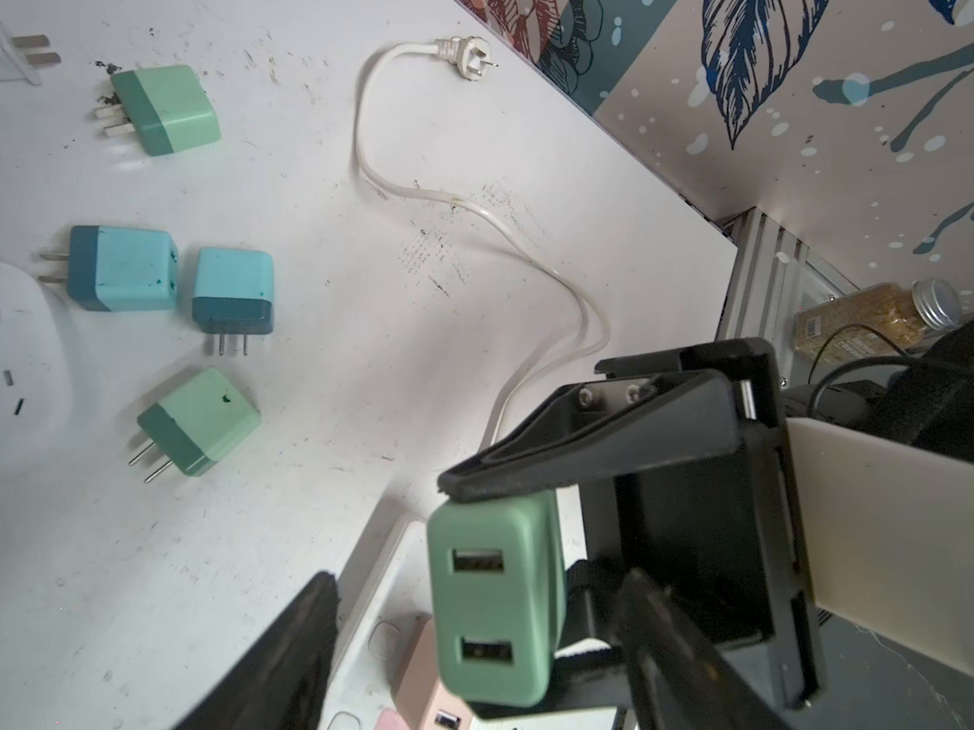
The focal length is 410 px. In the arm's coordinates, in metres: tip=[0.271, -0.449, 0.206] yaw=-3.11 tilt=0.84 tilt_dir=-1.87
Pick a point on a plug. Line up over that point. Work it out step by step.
Plug: pixel (493, 607)
Going straight down, the gripper lands at: (474, 593)
Offset right in the image ≈ 0.003 m
Offset up in the image ≈ -0.003 m
Image right, in the arm's axes = (cos(yaw), sin(yaw)) = (cos(-3.11), sin(-3.11)) = (-1.000, -0.032)
Image up, in the arm's axes = (-sin(yaw), cos(yaw)) = (0.032, -1.000)
Move = offset right × image right + offset up × image up = 0.003 × (-1.000, -0.032) + (-0.003) × (0.032, -1.000) = (-0.003, 0.003) m
Goal = tip + move = (0.271, -0.449) + (-0.003, 0.003) = (0.268, -0.446) m
Length of the move = √((-0.003)² + 0.003²) = 0.004 m
Lined up to begin with (within 0.02 m)? 0.004 < 0.02, so yes
